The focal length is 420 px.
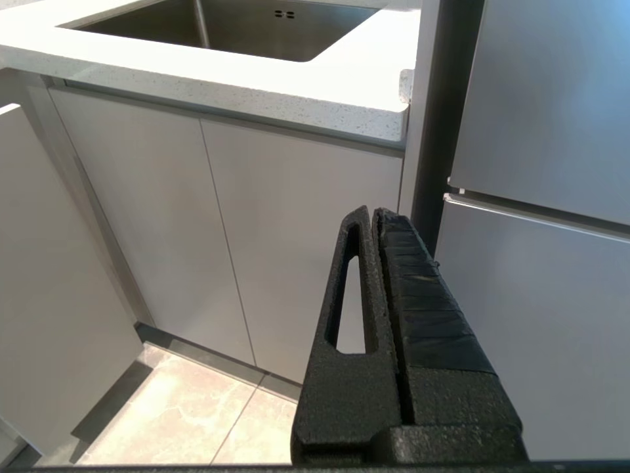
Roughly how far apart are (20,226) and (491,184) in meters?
0.762

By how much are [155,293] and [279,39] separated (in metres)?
0.684

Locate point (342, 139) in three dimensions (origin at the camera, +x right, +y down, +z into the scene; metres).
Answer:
(0.035, -0.127, 0.552)

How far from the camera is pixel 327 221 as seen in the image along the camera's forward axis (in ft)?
2.134

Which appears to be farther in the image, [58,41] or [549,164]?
[58,41]

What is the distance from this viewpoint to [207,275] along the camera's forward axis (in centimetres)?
90.5

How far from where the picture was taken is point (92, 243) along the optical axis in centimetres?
89.3

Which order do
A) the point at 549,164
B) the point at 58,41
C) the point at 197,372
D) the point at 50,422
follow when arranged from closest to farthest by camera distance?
the point at 549,164 → the point at 58,41 → the point at 50,422 → the point at 197,372

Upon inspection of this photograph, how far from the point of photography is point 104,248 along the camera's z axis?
0.951 meters

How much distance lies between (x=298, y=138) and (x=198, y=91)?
150 mm

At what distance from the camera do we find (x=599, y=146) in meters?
0.350

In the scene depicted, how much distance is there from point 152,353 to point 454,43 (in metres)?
1.193

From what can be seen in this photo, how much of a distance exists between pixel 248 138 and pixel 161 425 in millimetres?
862

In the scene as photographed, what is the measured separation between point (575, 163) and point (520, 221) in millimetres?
80

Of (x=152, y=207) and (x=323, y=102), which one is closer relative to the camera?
(x=323, y=102)

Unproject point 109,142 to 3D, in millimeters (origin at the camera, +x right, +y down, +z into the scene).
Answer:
(-362, -166, 761)

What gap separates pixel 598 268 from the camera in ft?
1.358

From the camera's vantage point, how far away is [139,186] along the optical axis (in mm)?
801

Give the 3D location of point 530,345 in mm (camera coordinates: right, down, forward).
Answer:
(273, 139, 515)

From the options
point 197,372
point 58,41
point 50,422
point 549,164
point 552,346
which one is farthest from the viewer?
point 197,372

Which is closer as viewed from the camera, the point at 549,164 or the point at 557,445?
the point at 549,164

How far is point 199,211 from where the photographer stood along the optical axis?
0.773m

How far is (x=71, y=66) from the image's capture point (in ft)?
2.149
